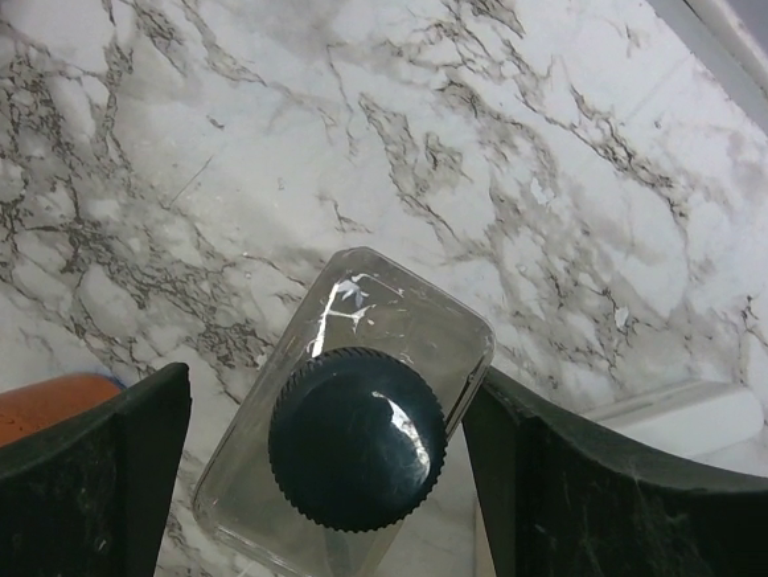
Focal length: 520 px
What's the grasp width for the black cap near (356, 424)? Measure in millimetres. 34 mm or so.
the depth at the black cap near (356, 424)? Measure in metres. Maybe 0.096 m.
